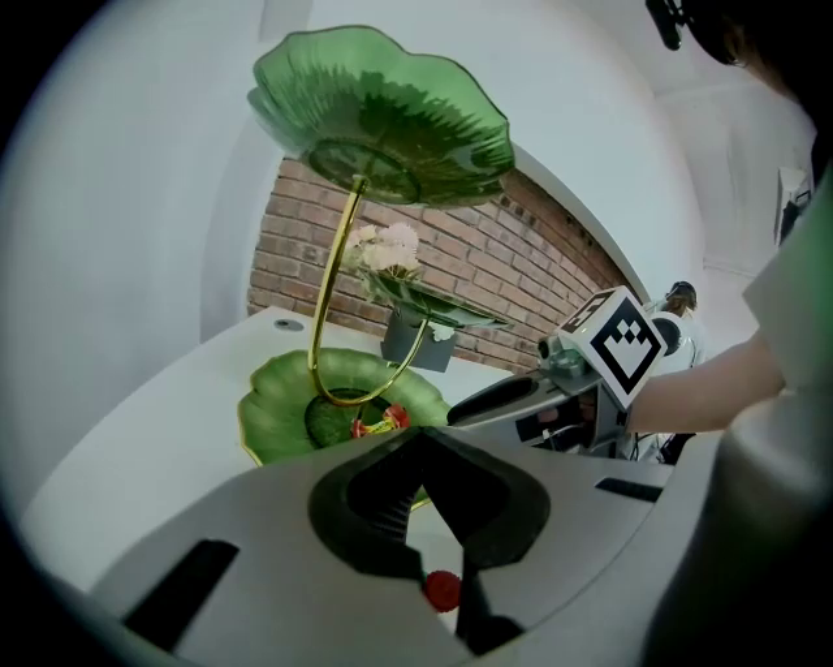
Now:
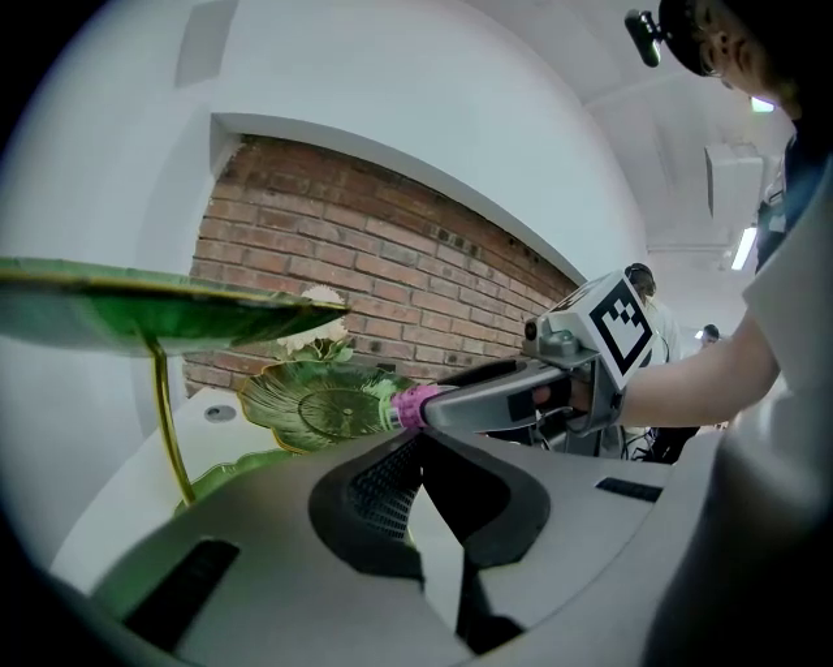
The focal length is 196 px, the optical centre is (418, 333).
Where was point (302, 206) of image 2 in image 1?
hidden
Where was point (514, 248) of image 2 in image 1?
[571, 227]
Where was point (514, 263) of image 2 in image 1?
[569, 242]
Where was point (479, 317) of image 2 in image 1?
[527, 286]
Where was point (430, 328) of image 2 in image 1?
[480, 287]
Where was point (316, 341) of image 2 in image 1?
[395, 266]
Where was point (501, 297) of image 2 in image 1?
[551, 272]
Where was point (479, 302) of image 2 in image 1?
[530, 272]
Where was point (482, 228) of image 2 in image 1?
[542, 201]
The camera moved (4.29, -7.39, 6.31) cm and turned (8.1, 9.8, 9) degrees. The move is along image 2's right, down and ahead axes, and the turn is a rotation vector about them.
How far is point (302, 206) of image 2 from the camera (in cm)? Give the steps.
In image 1: hidden, so can't triangulate
Depth ≈ 44.1 cm
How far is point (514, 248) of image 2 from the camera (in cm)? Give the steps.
In image 1: (571, 227)
Lens distortion: too large to triangulate
Depth ≈ 75.8 cm
